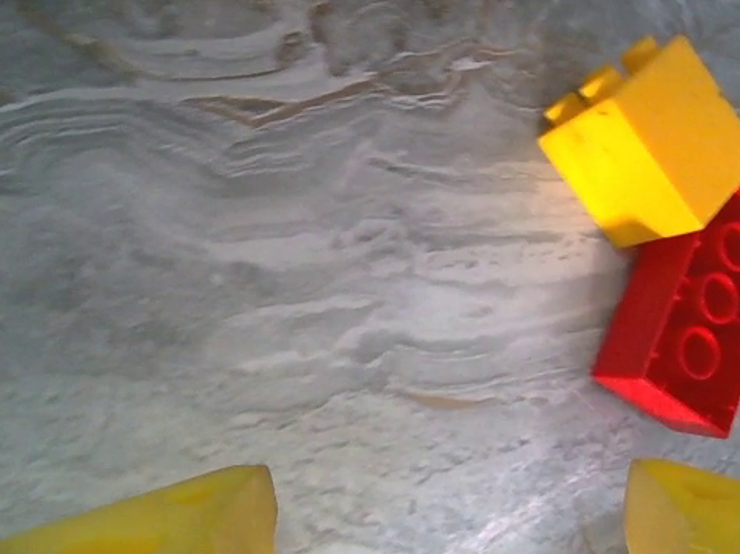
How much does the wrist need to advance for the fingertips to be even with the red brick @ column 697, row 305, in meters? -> 0.068 meters in the pointing direction.
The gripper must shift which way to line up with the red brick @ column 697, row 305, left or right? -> Right, judging by the image.
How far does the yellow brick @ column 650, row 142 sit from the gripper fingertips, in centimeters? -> Distance is 9.4 centimeters.
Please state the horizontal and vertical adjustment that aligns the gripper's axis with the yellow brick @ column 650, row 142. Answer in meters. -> It's 0.047 meters right and 0.036 meters up.
